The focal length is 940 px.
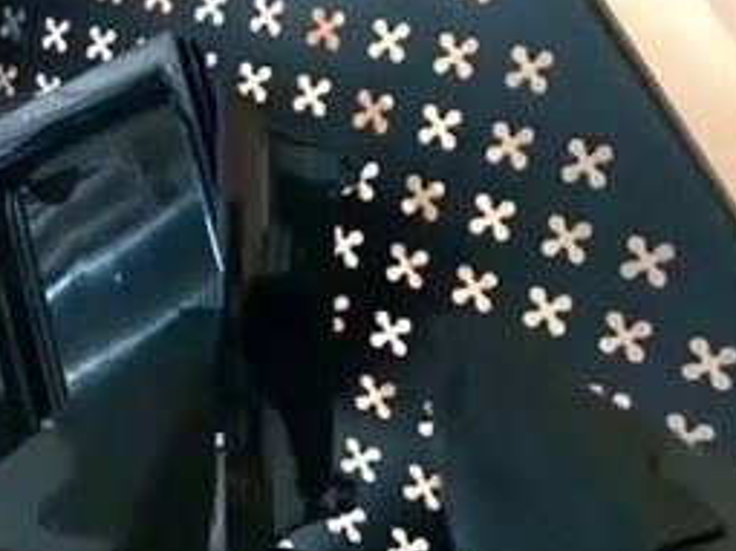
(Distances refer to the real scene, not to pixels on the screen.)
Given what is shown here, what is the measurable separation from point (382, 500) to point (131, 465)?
9.6cm

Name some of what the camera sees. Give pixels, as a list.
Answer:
- square plate (99, 261)

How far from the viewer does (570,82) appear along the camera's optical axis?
0.136 m

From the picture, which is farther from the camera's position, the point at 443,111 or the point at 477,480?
the point at 443,111

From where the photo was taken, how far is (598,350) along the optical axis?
0.140m

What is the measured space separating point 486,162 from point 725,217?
3.3 cm

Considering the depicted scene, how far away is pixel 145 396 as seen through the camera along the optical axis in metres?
0.079

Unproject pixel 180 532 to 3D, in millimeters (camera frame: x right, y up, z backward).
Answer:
(-16, -21, -77)

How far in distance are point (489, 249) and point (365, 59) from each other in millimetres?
36

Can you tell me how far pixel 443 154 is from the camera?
0.478 feet

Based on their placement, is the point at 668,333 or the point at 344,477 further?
the point at 344,477

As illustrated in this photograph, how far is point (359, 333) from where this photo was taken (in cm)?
15.6

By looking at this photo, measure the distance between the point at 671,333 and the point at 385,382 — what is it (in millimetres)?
45

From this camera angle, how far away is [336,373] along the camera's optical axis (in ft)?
0.520

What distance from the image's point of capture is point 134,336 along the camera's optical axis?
0.442ft

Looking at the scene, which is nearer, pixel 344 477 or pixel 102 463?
pixel 102 463

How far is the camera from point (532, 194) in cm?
14.1

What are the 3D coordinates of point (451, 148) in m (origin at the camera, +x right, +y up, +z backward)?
(0.012, 0.020, -0.145)
